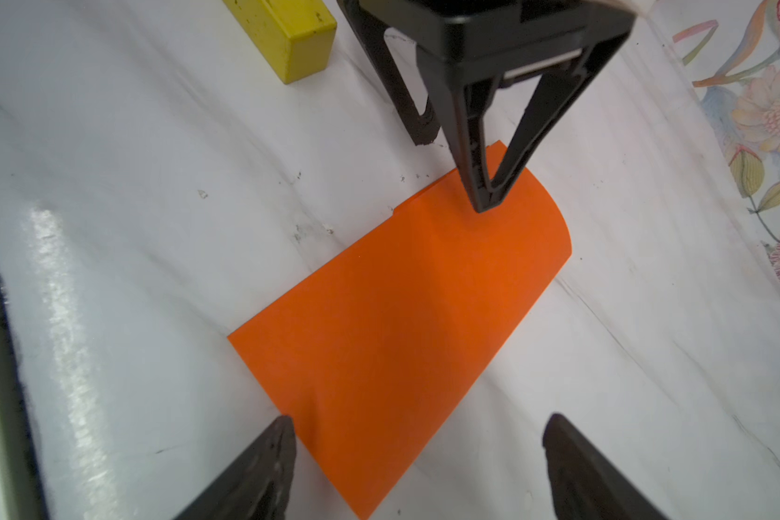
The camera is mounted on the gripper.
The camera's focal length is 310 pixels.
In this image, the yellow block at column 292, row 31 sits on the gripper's left.
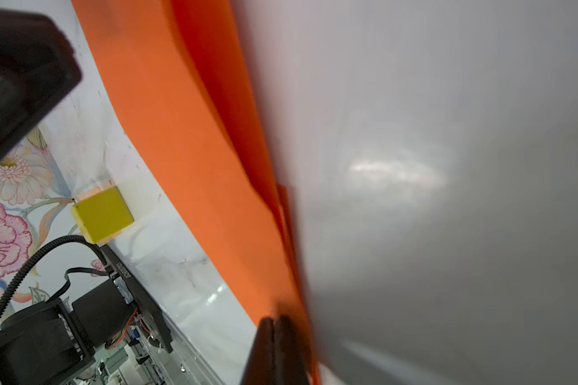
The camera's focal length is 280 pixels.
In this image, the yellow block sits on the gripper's left.
